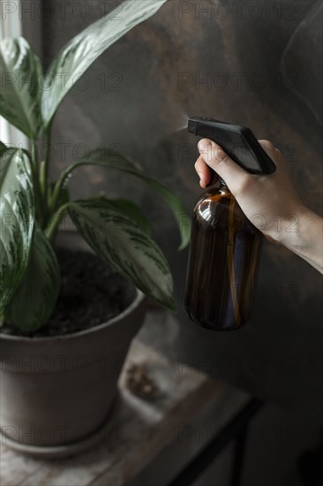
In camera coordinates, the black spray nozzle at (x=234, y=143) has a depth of 87 centimetres.
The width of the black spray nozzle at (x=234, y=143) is 3 centimetres.
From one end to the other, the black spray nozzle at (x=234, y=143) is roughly 10 centimetres.
